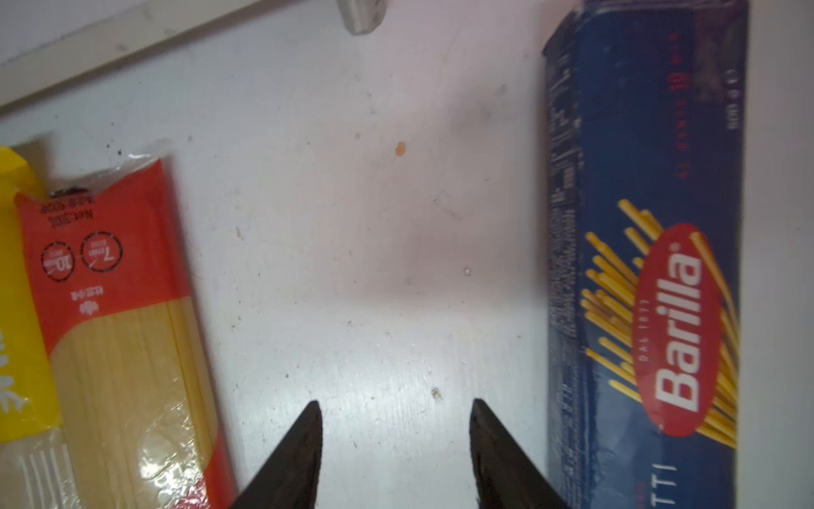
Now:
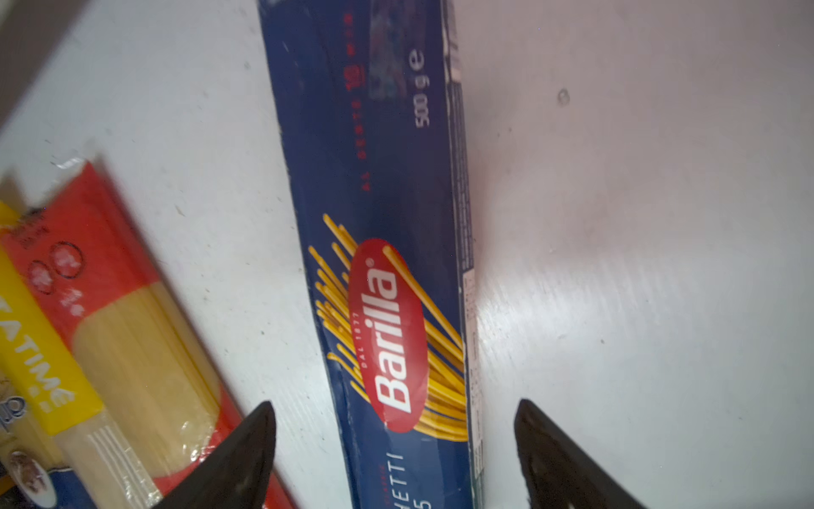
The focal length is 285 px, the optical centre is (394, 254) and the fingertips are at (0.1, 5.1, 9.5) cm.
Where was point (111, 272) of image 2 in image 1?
[148, 276]
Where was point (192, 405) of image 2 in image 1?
[183, 441]
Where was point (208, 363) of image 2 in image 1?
[212, 397]
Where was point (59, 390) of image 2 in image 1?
[8, 393]
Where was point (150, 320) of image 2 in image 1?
[171, 336]
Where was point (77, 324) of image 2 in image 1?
[80, 322]
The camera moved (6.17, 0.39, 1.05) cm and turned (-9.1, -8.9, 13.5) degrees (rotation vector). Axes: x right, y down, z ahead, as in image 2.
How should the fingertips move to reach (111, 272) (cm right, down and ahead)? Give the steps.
Same point in image 1: (148, 276)
Lens distortion: small
Corrected for the turn = (148, 276) rotated by (9.1, 8.9, -13.5) degrees = (224, 276)
Shift in x = 224 - 111 = 113 px
Pixels from centre = 224 - 394 = -170 px
Depth = (focal length · move right - pixels from centre · move ahead) / shift = (285 · 6.17 - (-170) · 1.05) / 113 = (1758.45 - (-178.5)) / 113 = 1936.95 / 113 = 17.1 cm
Right of the camera = (x - centre x) · depth / focal length = (111 - 394) · 17.1 / 285 = -17.0 cm
Down from the camera = (y - centre y) · depth / focal length = (272 - 254) · 17.1 / 285 = 1.1 cm
Offset = (right, down, depth) - fingertips = (-17.0, 1.1, 17.1) - (0.1, 5.1, 9.5) = (-17.1, -4.0, 7.6) cm
Is that point where the fingertips would close? no
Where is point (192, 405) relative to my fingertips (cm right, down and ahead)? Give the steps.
Same point in image 1: (183, 441)
Lens distortion: small
Corrected for the turn = (183, 441) rotated by (9.1, 8.9, -13.5) degrees = (294, 402)
Shift in x = 294 - 192 = 102 px
Pixels from centre = 294 - 394 = -100 px
Depth = (focal length · move right - pixels from centre · move ahead) / shift = (285 · 6.17 - (-100) · 1.05) / 102 = (1758.45 - (-105)) / 102 = 1863.45 / 102 = 18.3 cm
Right of the camera ≈ -13.0 cm
Down from the camera ≈ 9.0 cm
Offset = (right, down, depth) - fingertips = (-13.0, 9.0, 18.3) - (0.1, 5.1, 9.5) = (-13.1, 3.9, 8.8) cm
Is that point where the fingertips would close? no
